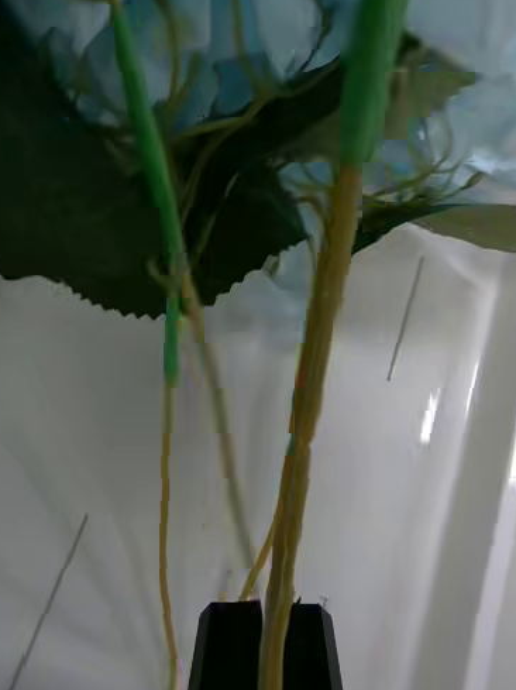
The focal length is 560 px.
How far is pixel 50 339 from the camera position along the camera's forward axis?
0.692ft

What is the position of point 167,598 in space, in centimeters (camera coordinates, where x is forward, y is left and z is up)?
(21.0, 3.4, -9.6)

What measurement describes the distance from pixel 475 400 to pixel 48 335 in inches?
8.24

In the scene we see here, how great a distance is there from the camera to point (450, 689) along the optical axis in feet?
0.784

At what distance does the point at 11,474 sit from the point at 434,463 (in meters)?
0.189

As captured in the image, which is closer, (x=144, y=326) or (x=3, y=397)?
(x=3, y=397)

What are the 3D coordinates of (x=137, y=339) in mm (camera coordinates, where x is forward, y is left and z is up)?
(223, 48, 2)

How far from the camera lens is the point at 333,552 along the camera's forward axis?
24.0cm

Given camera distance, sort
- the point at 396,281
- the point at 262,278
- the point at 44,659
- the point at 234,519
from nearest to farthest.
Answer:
the point at 44,659 < the point at 234,519 < the point at 262,278 < the point at 396,281

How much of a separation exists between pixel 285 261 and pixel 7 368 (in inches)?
4.86

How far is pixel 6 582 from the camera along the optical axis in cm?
19.0

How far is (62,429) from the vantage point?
20.7 cm

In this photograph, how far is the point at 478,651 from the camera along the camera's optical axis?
241mm

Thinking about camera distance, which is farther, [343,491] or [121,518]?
[343,491]

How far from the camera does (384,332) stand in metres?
0.272

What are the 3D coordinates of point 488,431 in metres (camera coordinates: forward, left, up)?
(0.278, -0.117, -0.044)

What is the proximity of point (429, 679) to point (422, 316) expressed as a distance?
16.8 centimetres

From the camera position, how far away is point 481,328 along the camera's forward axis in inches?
11.76

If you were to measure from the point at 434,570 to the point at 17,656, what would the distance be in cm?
17.8

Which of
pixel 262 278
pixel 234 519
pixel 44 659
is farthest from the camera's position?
pixel 262 278

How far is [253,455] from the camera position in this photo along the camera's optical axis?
234 mm

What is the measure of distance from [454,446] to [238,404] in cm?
11.7

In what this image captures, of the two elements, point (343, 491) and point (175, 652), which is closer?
point (175, 652)
